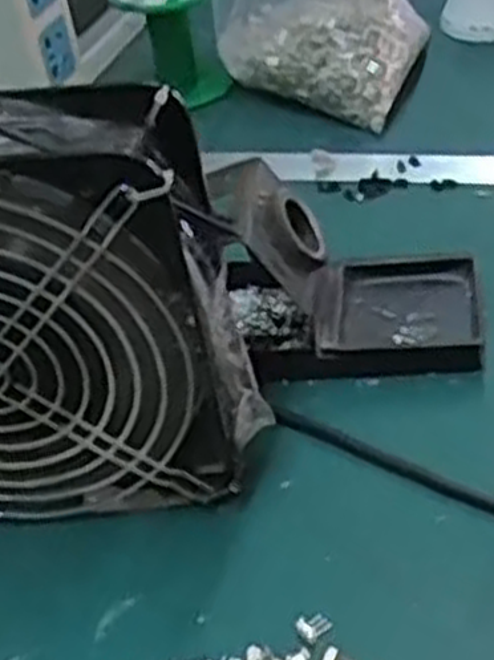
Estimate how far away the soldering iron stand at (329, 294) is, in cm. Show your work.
Edges: (228, 269), (475, 269)
Real size: about 10.8 cm
Apparent size = 475 - 228 = 247 px
Focal length: about 1030 px
Depth = focal length * real size / apparent size = 1030 * 10.8 / 247 = 45.0 cm
